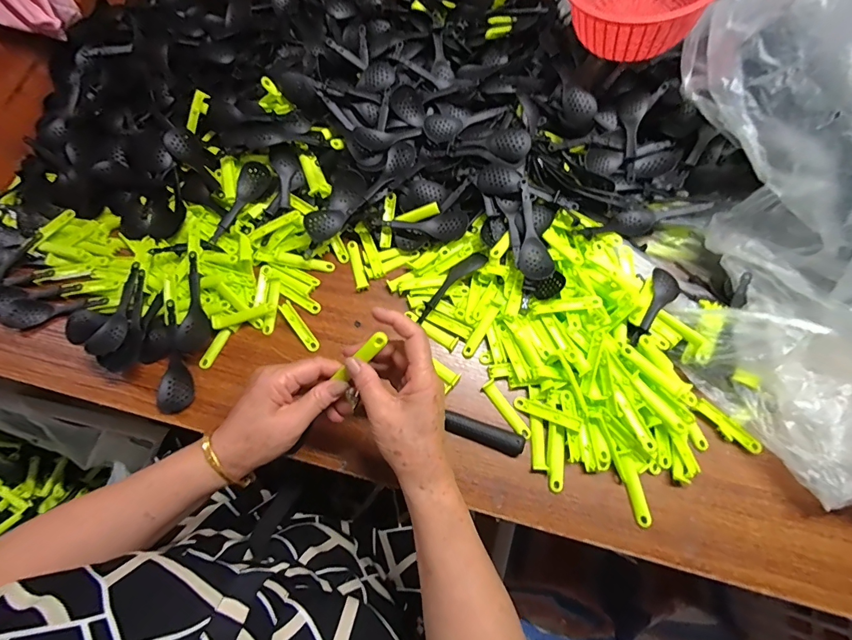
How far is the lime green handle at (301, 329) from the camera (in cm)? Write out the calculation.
Opposite edges: (282, 303), (316, 351)
Real size ≈ 7.3 cm
Apparent size = √((316 - 282)² + (351 - 303)²) = 59 px
Focal length ≈ 410 px
Distance from the camera = focal length · real size / apparent size = 410 · 7.3 / 59 = 50.7 cm
